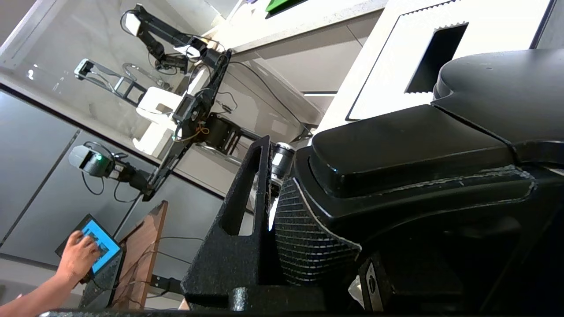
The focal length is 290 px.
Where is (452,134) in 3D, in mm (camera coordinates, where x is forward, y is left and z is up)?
(71, -42, 7)

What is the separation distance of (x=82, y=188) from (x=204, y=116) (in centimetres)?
70.5

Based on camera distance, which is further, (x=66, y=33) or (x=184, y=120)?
(x=66, y=33)

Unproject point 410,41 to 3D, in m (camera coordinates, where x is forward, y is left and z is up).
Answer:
(0.279, -0.124, 0.117)

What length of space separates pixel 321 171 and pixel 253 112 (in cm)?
169.0

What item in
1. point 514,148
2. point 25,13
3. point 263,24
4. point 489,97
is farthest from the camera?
point 25,13

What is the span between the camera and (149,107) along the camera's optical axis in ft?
4.28

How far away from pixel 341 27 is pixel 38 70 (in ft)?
5.35

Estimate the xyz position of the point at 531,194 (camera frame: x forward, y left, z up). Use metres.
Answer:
(0.062, -0.055, -0.007)

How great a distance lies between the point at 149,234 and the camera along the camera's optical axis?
1107 millimetres

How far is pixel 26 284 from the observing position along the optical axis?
50.97 inches

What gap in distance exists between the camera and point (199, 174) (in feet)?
5.73

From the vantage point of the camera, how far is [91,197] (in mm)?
1392

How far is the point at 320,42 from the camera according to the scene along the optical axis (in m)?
0.99

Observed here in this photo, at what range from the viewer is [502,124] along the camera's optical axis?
0.07 meters

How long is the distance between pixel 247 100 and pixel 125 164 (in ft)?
2.53

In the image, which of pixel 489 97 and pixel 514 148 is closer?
pixel 514 148

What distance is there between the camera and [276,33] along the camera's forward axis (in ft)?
3.45

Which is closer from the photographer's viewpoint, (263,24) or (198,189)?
(263,24)

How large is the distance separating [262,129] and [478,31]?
5.167ft

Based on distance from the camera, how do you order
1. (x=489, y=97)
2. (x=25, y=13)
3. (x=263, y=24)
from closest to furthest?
(x=489, y=97) → (x=263, y=24) → (x=25, y=13)

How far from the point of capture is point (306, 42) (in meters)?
1.03

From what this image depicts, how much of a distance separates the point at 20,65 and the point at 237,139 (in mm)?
1218
